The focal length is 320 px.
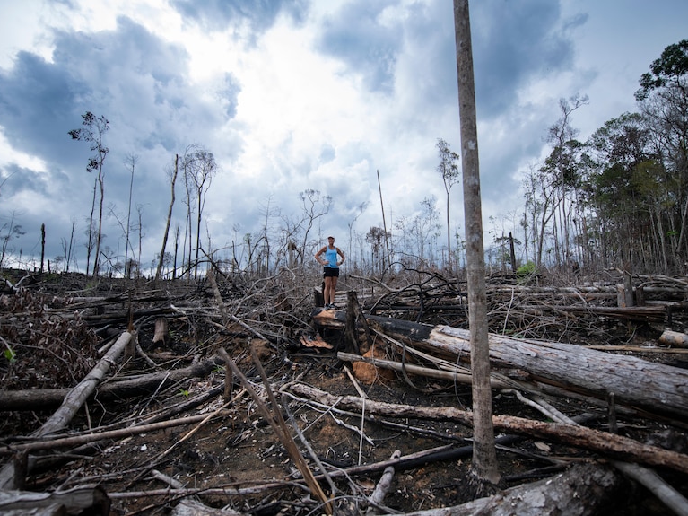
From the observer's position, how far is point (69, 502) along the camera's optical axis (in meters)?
1.50

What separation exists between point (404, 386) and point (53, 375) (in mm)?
3903

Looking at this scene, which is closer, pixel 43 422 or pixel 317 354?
pixel 43 422

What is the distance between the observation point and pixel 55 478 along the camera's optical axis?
2.51m

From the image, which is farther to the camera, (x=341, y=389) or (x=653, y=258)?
(x=653, y=258)

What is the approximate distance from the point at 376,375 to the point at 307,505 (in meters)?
2.02

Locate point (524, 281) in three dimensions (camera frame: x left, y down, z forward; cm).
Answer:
(-371, 48, 664)

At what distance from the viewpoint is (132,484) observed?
244 centimetres

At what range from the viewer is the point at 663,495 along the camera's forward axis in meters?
1.57

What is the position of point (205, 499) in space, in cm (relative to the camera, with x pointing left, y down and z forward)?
(99, 172, 225)

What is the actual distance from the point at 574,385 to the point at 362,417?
71.0 inches

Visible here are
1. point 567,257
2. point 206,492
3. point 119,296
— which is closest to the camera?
point 206,492

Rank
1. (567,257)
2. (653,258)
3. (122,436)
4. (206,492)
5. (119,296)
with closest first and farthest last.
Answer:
(206,492), (122,436), (119,296), (567,257), (653,258)

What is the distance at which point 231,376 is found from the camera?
359 centimetres

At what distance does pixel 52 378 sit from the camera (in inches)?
133

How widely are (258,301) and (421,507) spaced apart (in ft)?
15.0

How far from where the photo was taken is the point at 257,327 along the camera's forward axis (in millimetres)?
5327

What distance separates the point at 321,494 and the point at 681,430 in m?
2.42

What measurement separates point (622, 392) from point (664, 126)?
983 inches

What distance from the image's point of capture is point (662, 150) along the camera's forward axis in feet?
63.3

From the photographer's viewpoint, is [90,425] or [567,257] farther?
[567,257]

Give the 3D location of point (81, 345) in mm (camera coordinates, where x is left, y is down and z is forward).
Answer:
(3311, 1107, 3922)

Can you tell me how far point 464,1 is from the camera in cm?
207
